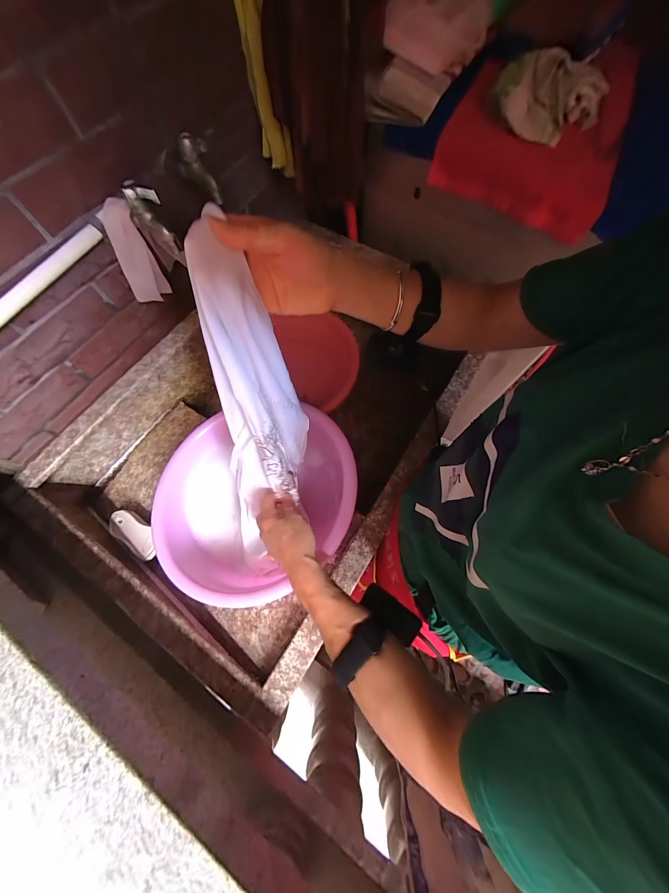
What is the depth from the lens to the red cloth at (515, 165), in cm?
57.7
